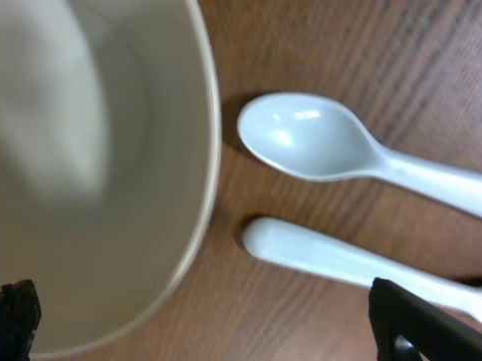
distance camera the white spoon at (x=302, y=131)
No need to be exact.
132 mm
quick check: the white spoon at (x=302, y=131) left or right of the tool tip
right
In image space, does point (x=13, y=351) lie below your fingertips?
yes
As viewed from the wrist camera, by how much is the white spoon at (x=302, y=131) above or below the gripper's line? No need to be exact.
up: 34 mm
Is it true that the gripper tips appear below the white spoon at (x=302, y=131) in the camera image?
yes
